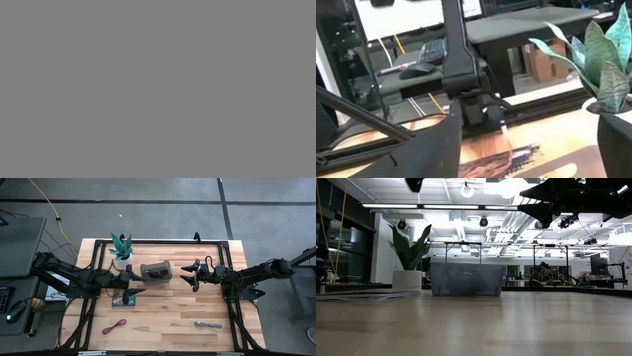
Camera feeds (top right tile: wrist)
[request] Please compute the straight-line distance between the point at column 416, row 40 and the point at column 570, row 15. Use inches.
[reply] 87.2 inches
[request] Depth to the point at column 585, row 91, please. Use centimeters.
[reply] 71.3 centimeters
